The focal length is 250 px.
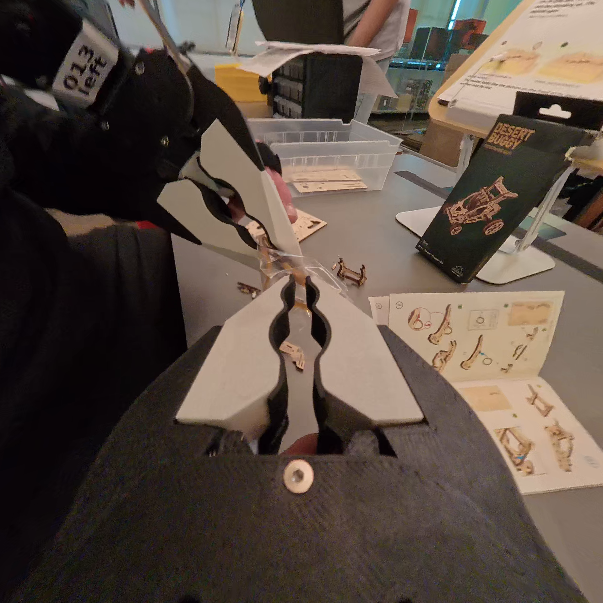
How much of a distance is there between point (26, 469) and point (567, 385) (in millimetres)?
444

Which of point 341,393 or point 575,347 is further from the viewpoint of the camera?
point 575,347

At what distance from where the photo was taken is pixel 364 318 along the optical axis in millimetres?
99

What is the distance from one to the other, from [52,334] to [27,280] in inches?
1.60

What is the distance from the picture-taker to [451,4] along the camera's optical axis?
13.448 feet

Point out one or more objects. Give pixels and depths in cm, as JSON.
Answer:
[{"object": "open instruction sheet", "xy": [483, 342], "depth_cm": 23.2}, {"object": "dark kit box", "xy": [489, 209], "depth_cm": 30.8}]

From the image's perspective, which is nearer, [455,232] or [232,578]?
[232,578]

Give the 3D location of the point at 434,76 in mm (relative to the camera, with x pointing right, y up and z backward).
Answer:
(2355, 3990, -4479)

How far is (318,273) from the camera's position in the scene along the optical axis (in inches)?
6.08

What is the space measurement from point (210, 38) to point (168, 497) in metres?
5.447

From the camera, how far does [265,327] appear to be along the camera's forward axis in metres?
0.093

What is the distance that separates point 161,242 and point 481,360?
0.439 metres

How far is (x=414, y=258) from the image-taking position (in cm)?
39.2

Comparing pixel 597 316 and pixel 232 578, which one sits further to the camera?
pixel 597 316

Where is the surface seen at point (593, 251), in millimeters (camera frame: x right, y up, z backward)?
(511, 87, -444)

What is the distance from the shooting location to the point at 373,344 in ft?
0.285

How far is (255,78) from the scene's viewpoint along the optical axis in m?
1.278

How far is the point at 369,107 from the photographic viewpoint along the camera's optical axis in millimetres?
1051
